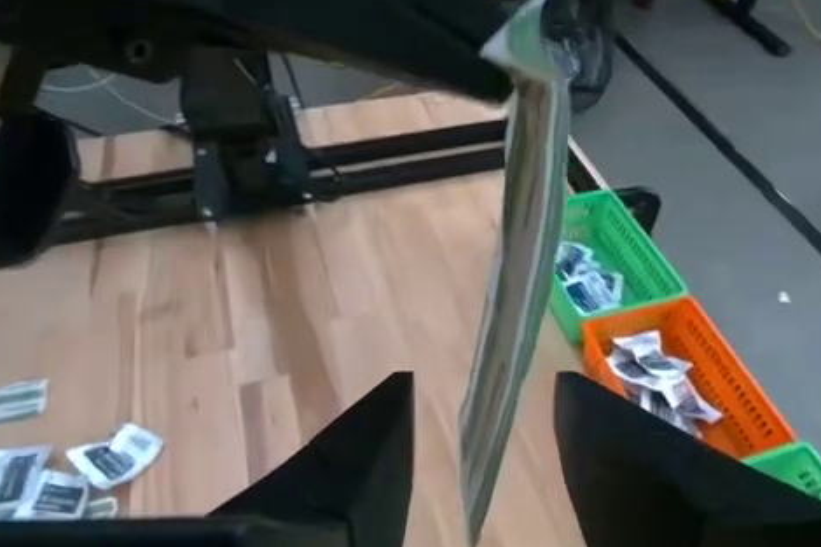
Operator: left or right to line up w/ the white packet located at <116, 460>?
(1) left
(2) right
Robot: 1
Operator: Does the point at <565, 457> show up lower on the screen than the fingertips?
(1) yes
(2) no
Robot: 1
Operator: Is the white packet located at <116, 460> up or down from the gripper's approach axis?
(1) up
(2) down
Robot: 2
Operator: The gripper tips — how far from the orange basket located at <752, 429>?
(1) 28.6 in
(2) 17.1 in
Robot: 2
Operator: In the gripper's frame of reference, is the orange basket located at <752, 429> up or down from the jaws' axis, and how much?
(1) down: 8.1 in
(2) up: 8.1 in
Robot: 1
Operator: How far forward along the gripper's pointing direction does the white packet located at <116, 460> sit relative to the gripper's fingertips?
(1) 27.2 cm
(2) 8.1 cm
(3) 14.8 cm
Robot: 1
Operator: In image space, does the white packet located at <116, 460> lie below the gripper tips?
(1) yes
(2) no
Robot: 1
